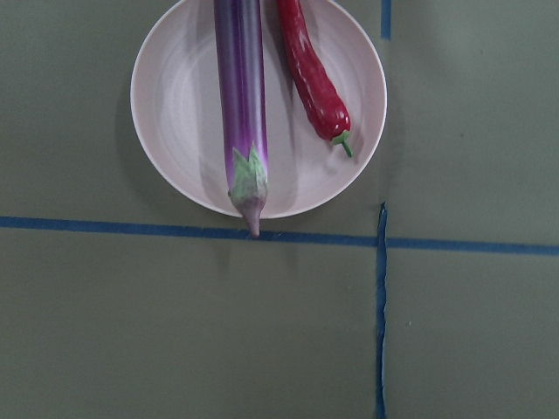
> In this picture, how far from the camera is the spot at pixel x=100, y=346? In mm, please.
361 millimetres
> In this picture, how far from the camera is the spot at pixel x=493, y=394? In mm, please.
369 millimetres
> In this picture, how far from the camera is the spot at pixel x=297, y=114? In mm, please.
383 millimetres
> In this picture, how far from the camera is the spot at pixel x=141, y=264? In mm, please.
371 millimetres
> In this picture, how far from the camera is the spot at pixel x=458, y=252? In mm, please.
383 millimetres
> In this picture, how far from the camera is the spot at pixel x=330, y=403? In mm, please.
363 millimetres
